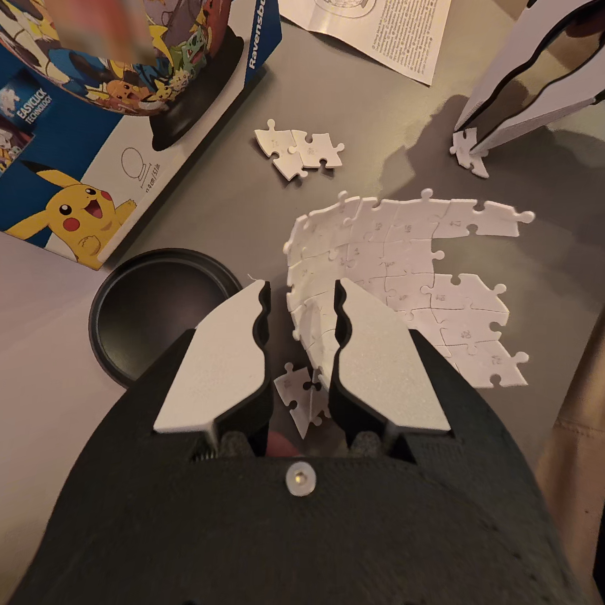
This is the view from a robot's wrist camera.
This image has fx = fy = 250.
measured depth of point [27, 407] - 0.140m
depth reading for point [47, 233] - 0.110m
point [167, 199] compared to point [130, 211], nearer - point [130, 211]
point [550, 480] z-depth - 0.198m
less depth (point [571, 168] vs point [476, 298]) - point [476, 298]
